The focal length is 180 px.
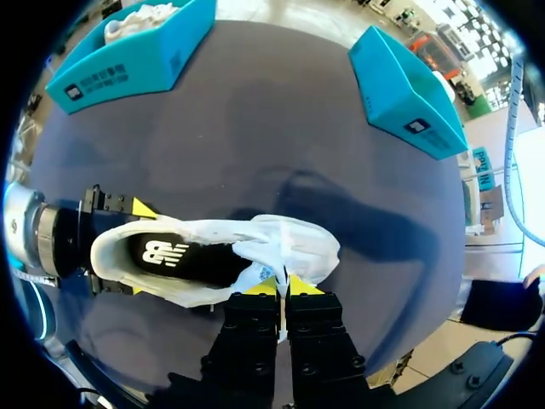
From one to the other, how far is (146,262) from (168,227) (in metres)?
0.073

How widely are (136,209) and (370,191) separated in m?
0.375

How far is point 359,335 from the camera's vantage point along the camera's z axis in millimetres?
280

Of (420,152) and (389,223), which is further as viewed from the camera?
(420,152)

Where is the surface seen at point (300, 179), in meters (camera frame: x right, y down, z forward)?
(0.024, -0.046, 0.273)

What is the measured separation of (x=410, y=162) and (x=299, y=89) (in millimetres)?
323

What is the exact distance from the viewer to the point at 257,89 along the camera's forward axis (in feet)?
0.880

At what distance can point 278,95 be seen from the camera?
278mm

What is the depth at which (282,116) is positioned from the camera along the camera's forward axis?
0.275 meters

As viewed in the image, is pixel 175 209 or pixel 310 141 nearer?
pixel 175 209

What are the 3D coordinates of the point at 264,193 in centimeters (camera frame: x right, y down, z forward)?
(-2.9, -2.2, 25.5)

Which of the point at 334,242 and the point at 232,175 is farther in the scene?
the point at 232,175

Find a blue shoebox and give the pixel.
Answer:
[129, 60]

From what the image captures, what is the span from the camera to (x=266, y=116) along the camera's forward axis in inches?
10.54

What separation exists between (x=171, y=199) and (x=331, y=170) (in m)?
0.254

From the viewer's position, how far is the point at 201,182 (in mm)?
230

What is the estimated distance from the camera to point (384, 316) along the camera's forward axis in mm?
302

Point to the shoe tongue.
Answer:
(260,273)

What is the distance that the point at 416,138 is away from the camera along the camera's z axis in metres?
0.345
